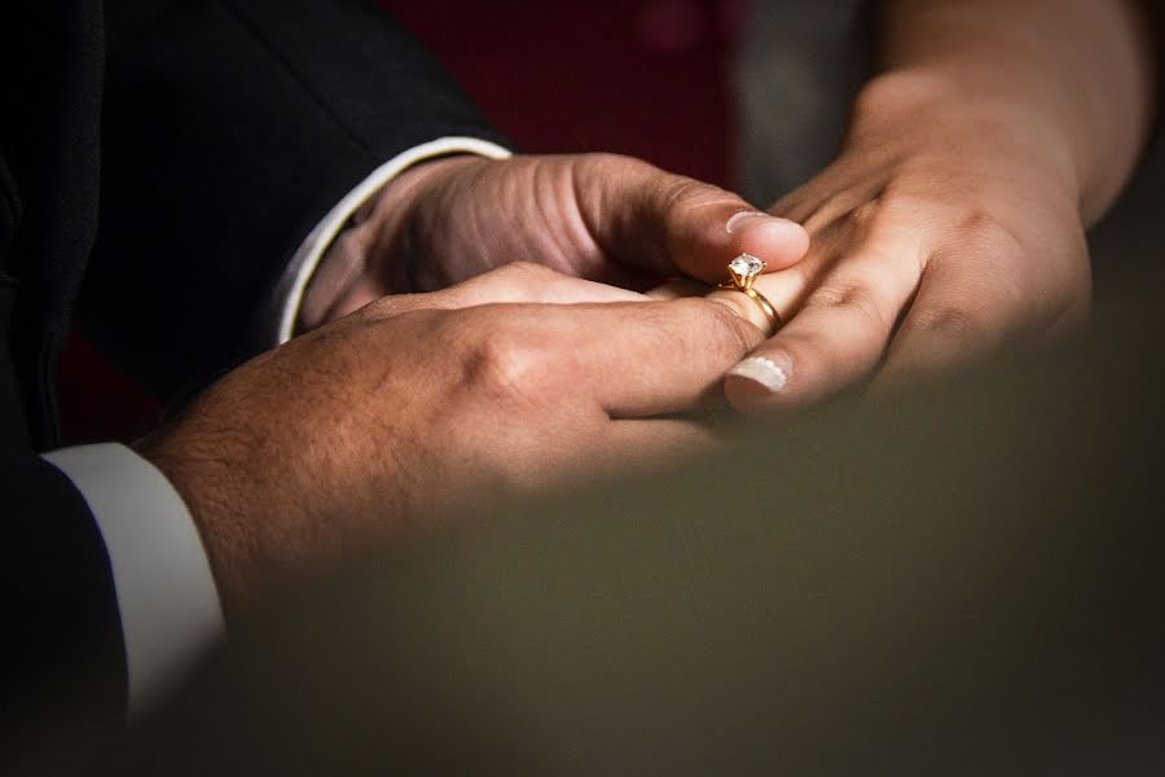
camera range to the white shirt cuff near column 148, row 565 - 461 mm.
